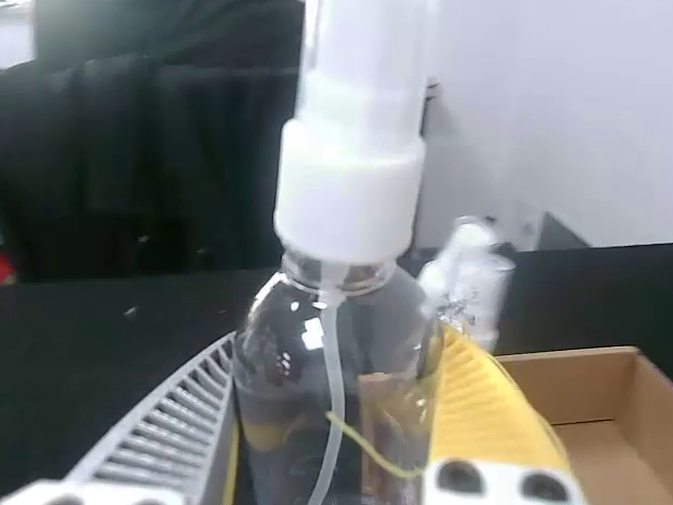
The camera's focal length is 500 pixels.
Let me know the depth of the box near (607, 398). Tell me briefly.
Looks like 0.309 meters.

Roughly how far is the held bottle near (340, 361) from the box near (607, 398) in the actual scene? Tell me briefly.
Just about 0.280 meters.

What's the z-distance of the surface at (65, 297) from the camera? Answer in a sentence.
It's about 0.446 meters away.

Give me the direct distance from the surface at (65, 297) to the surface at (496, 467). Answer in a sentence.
That's roughly 0.456 meters.

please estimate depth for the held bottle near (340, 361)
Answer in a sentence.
It's roughly 0.093 meters from the lens.

